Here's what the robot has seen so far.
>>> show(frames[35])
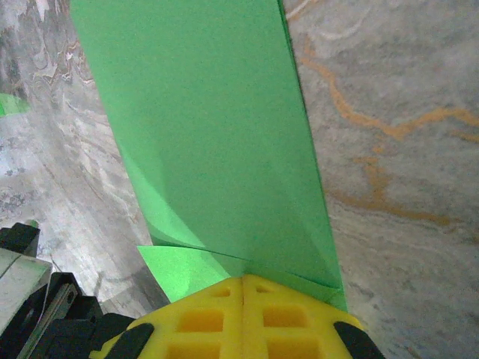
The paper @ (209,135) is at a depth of 8.4 centimetres.
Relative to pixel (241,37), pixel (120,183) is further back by 9.1 centimetres.
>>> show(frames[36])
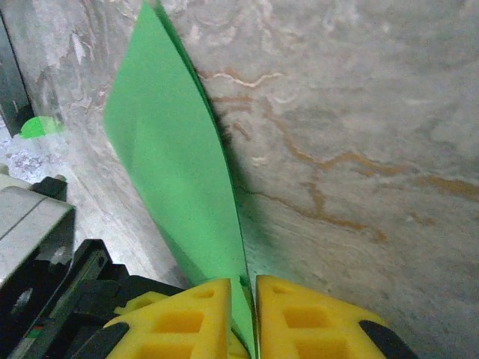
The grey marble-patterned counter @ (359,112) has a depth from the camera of 5.9 centimetres.
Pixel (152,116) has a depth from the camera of 12.9 centimetres.
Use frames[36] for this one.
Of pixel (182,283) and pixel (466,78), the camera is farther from pixel (182,283).
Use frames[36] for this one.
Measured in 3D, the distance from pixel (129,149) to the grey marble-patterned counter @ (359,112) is 13.8 centimetres.
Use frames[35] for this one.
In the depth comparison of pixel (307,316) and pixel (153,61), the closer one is pixel (307,316).
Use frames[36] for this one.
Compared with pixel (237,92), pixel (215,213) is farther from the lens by 3.0 centimetres.
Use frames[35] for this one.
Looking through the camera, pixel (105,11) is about 10.5 centimetres away.
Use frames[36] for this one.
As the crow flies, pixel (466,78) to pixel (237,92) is 5.5 centimetres.
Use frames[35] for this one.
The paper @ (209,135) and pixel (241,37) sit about 2.9 centimetres from each other.
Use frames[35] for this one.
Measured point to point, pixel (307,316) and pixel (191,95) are 6.6 centimetres apart.
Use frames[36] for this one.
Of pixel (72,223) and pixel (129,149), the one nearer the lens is pixel (72,223).
